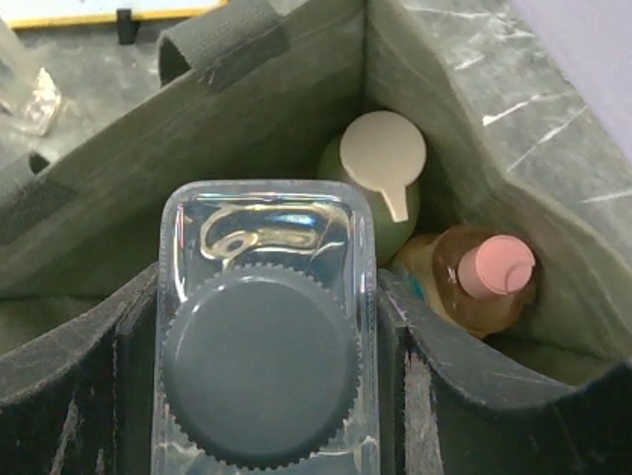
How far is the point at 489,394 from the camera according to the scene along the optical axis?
0.071 metres

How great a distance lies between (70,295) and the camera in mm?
332

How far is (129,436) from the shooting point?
0.105m

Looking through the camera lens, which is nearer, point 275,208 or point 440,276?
point 275,208

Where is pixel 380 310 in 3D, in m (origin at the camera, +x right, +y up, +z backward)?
(0.013, -0.015, -0.125)

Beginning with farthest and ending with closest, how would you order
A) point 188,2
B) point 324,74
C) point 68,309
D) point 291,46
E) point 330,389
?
point 188,2
point 68,309
point 324,74
point 291,46
point 330,389

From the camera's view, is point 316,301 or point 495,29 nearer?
point 316,301

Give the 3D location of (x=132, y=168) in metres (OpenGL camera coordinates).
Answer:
(-0.080, 0.030, -0.255)

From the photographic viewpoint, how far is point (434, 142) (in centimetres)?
33.2

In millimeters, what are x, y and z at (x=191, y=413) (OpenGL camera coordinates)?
(-22, -31, -105)

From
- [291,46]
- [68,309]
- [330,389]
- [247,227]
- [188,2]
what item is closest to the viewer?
[330,389]

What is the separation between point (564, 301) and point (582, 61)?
313 millimetres

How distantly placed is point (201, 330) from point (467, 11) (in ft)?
1.773

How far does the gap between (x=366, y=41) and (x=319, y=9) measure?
2.03 inches

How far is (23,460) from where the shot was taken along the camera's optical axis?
0.065 m

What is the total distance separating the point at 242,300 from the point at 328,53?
19.2cm

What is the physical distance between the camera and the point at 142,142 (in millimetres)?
243

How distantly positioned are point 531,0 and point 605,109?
12.1cm

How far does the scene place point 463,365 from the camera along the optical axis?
8.4cm

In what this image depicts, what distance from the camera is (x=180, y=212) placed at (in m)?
0.129

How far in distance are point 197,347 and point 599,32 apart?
0.504 m

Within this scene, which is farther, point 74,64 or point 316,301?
point 74,64

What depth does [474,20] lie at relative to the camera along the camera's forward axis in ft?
1.845
